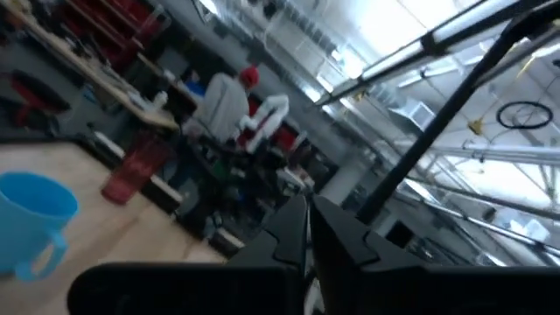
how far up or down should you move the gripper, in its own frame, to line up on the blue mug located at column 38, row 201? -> The gripper's vertical error to the blue mug located at column 38, row 201, expressed in its own frame, is 11.5 cm down.
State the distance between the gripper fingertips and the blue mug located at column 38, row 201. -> Around 40.4 cm to the blue mug located at column 38, row 201.
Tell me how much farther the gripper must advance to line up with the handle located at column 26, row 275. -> About 16.8 cm, forward only.
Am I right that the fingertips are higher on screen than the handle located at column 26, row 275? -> Yes.
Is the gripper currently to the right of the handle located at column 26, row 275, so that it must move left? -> Yes
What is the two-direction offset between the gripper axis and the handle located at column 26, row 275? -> To line the gripper up with the handle located at column 26, row 275 in its own frame, it should move 31.3 cm left and 18.6 cm down.
